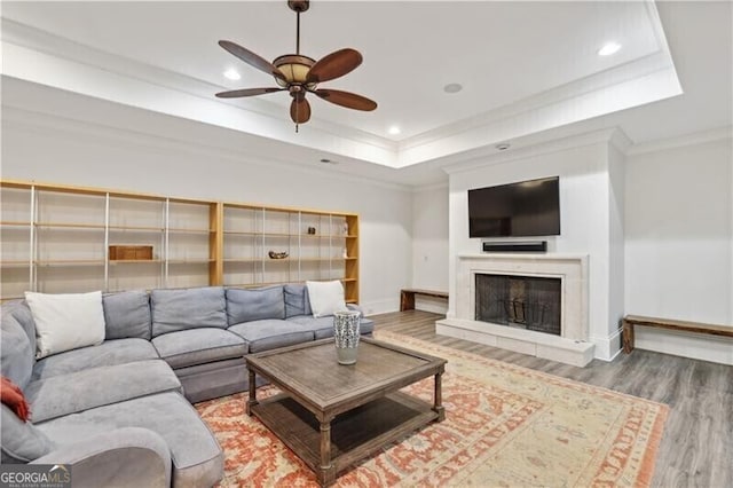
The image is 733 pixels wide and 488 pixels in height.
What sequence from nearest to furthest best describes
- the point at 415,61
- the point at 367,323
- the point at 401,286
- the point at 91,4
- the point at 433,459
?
the point at 433,459 < the point at 91,4 < the point at 415,61 < the point at 367,323 < the point at 401,286

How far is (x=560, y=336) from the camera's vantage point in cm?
441

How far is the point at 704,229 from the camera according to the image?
4.08 metres

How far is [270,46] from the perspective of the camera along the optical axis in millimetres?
3029

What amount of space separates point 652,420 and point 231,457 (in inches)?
117

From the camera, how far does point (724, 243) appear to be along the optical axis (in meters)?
3.96

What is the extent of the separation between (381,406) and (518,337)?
7.93 feet

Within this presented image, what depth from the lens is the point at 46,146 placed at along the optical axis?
144 inches

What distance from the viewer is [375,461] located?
2125mm

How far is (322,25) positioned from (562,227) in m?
3.65

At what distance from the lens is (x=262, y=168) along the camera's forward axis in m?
5.21

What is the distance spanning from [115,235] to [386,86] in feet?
11.5

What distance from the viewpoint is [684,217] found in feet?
13.8

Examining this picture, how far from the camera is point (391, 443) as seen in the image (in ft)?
7.55

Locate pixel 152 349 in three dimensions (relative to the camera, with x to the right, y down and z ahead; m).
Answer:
(-1.73, 0.86, 2.84)

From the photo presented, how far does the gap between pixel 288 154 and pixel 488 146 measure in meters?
2.74

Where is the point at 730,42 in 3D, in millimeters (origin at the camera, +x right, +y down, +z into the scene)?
(2485, -1374, 2393)

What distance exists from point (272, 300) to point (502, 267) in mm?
3184

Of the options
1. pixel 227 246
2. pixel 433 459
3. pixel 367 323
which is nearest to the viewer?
pixel 433 459

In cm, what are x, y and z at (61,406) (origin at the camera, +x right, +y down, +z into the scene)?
(-162, 86, 185)

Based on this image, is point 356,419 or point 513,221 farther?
point 513,221

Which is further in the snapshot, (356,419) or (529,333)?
(529,333)
